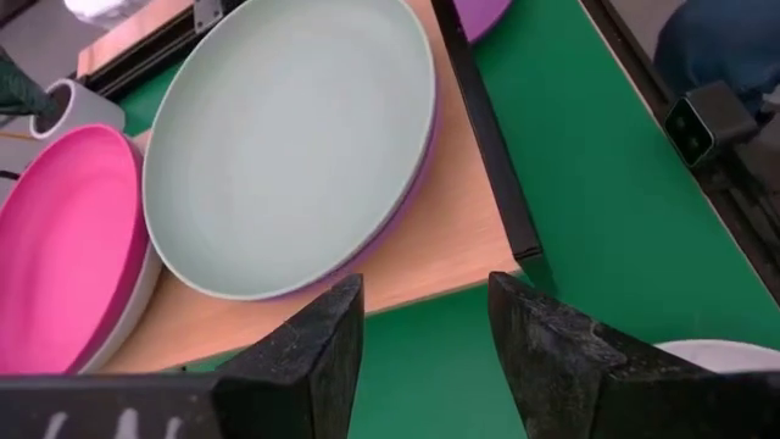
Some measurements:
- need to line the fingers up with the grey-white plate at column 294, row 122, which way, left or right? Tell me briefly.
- left
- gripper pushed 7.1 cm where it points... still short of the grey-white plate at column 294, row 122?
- Yes
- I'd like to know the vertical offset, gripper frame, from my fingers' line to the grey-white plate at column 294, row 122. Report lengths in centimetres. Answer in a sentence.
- It's 2.9 cm up.
